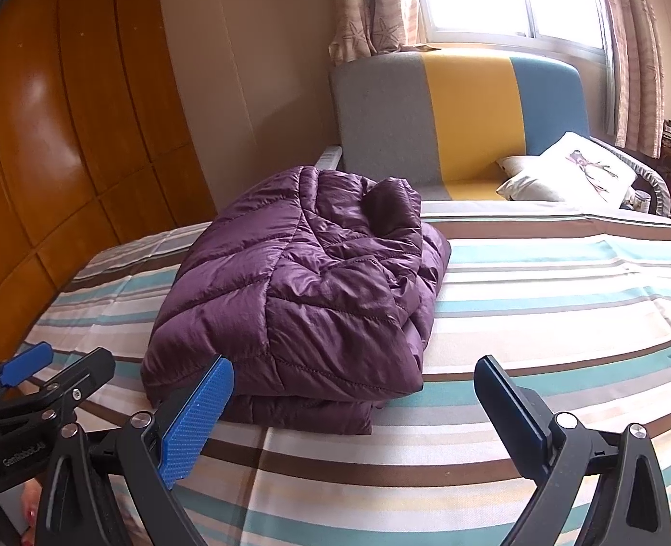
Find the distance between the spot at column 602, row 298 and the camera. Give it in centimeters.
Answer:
20.1 centimetres.
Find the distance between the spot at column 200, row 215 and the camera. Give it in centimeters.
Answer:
165.2 centimetres.
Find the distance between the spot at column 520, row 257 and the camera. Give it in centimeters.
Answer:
27.8 centimetres.
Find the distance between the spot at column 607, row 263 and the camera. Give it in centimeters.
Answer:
23.3 centimetres.
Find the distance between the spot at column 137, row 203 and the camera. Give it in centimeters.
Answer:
117.5 centimetres.
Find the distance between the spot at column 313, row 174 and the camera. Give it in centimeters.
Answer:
28.6 centimetres.
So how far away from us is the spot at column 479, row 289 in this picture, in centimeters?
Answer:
25.5 centimetres.
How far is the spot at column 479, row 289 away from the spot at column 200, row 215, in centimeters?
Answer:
173.1 centimetres.
